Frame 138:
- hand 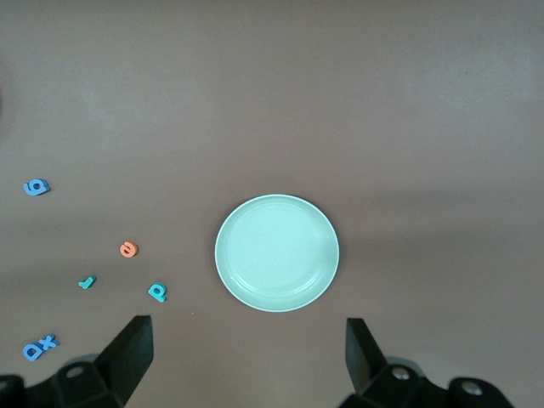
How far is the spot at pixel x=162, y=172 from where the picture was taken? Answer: 52.6 cm
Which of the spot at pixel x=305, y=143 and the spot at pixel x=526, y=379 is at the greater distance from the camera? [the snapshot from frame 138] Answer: The spot at pixel x=526, y=379
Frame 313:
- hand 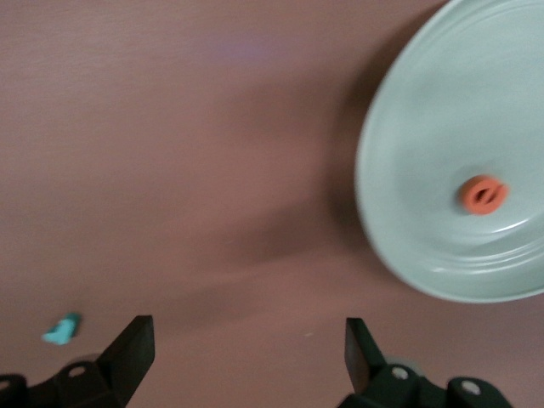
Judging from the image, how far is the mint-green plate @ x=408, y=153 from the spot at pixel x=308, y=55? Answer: 8.3 cm
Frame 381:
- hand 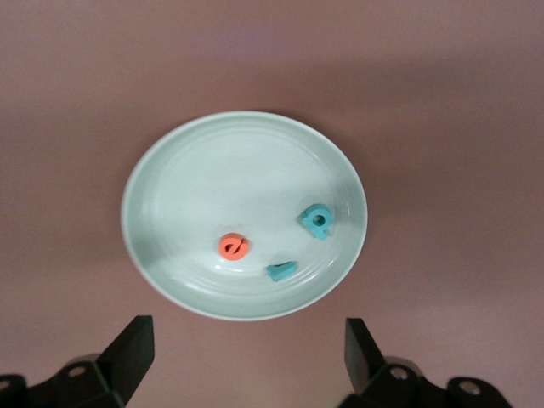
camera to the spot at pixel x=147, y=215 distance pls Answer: 27.2 cm
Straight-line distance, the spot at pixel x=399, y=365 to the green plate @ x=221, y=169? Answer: 19.7 cm
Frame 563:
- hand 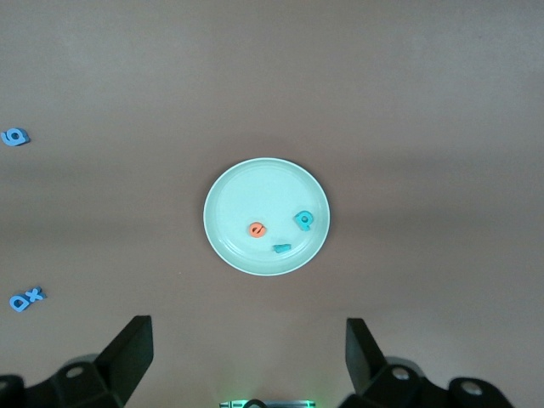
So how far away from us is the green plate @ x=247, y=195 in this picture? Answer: 52.7 cm
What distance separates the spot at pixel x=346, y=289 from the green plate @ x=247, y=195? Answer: 24.5 cm
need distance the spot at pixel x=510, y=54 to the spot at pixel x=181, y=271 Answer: 61.0 cm
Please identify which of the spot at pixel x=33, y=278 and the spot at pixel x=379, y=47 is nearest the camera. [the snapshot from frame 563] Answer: The spot at pixel x=379, y=47
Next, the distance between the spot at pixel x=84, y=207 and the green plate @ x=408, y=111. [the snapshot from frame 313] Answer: 20.9 cm
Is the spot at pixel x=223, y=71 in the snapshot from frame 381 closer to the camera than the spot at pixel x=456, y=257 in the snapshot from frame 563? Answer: Yes
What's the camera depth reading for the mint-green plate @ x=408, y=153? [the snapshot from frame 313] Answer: 20.0 cm
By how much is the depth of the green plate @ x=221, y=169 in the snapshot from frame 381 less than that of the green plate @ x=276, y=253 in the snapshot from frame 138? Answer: 28.2 cm
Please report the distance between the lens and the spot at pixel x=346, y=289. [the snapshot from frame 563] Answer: 58.7 cm
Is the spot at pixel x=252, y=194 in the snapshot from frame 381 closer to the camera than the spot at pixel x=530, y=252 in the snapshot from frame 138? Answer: Yes
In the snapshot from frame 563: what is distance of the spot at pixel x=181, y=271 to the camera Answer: 57.5 cm
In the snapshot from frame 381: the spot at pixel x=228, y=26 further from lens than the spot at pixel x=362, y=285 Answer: No
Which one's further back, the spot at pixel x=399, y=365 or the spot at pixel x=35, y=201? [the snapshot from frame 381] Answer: The spot at pixel x=35, y=201
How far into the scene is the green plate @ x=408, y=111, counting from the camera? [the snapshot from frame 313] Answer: 18.9 cm
